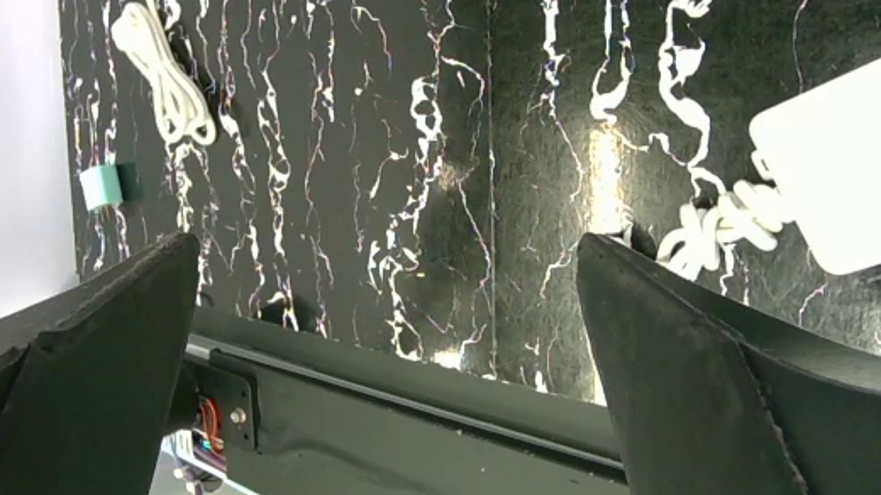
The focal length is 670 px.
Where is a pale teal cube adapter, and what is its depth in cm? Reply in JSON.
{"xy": [102, 189], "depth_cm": 70.7}
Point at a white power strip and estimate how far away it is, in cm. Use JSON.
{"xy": [844, 150], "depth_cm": 28.3}
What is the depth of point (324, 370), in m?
0.547
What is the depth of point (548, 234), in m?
0.407
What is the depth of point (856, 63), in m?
0.302
